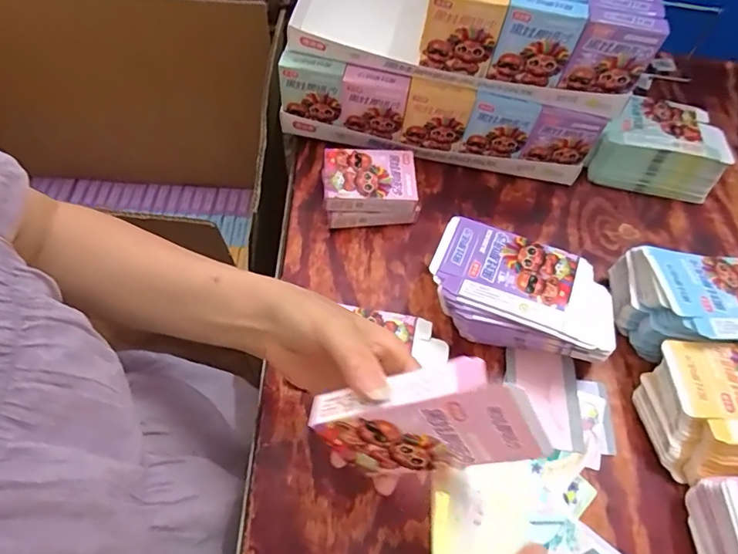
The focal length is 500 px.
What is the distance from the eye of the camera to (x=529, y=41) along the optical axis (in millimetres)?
441

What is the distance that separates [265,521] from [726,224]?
0.563 m

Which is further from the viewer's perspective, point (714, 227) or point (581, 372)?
point (714, 227)

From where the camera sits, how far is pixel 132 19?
0.793 m

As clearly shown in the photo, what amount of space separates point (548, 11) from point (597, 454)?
14.61 inches

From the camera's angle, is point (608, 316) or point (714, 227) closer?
point (608, 316)

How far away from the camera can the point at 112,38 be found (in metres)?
0.818

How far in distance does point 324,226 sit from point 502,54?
0.234 metres

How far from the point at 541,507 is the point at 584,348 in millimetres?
129

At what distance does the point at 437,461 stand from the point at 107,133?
0.872 metres

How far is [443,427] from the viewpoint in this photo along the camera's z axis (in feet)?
0.893

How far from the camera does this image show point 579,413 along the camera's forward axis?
0.435 meters

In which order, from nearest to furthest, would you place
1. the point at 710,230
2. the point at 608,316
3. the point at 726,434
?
the point at 726,434, the point at 608,316, the point at 710,230

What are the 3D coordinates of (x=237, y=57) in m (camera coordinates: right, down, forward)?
(-0.204, -0.339, 0.779)

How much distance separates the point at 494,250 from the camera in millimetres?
455

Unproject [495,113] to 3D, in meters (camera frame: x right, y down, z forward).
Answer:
(0.127, -0.164, 0.505)

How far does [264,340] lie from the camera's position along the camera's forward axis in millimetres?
346

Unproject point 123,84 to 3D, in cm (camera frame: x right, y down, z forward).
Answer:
(-42.0, -32.9, 86.1)

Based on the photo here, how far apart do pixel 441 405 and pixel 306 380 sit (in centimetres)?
11.5

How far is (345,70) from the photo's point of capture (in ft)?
1.648

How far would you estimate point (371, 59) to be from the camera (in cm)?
48.9

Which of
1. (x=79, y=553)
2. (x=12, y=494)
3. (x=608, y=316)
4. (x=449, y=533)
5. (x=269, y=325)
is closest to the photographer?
(x=12, y=494)

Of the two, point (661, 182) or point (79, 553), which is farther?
point (661, 182)
